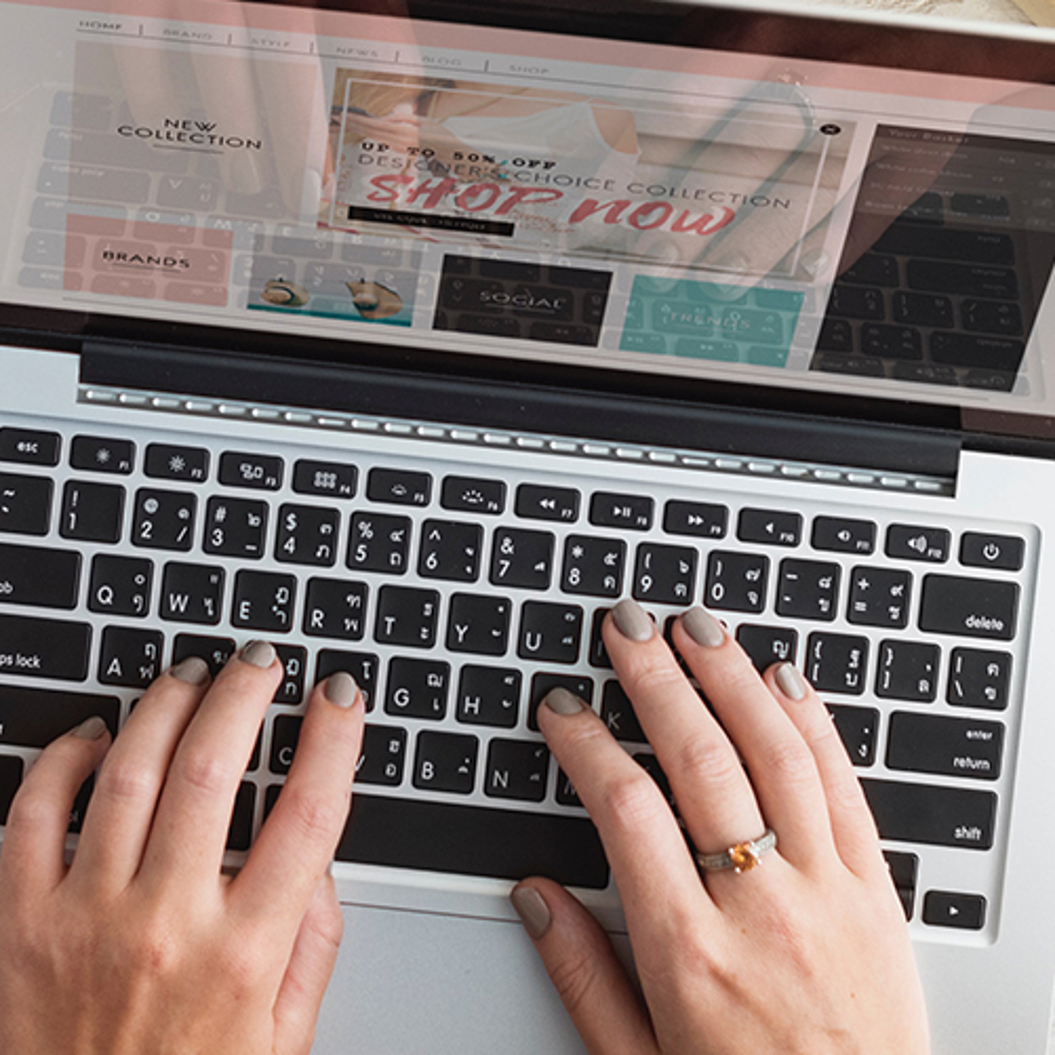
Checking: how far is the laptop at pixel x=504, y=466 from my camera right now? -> 518 millimeters.
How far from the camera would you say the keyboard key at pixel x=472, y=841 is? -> 516 millimeters.
